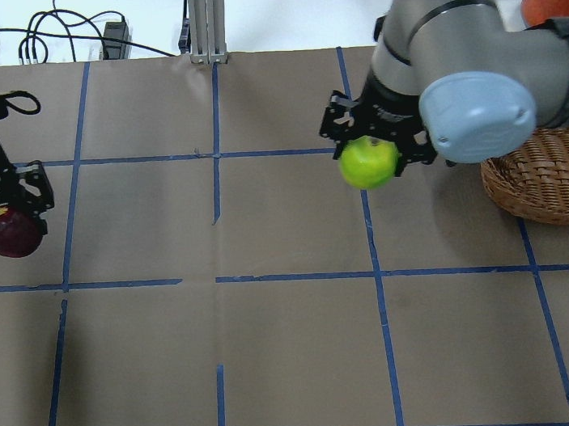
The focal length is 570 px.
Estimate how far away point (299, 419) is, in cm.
79.0
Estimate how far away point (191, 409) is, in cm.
80.1
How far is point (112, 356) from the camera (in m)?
0.841
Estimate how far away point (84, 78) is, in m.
1.077
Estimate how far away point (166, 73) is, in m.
1.066
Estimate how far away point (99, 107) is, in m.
1.044
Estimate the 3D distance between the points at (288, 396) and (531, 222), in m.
0.483
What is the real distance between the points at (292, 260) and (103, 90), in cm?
49.1
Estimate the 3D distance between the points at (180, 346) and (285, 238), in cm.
24.3
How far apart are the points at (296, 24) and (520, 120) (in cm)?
90.8
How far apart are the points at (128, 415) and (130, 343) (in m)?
0.108
